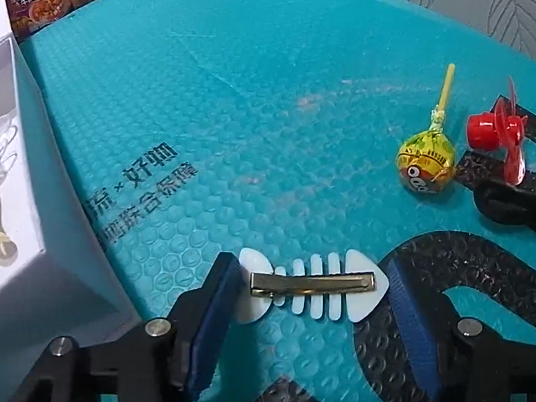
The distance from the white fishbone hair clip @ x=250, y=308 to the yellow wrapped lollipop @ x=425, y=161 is 9.0 cm.
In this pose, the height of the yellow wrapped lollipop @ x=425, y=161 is 2.1 cm.
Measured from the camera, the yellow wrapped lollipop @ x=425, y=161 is 13.5 cm away.
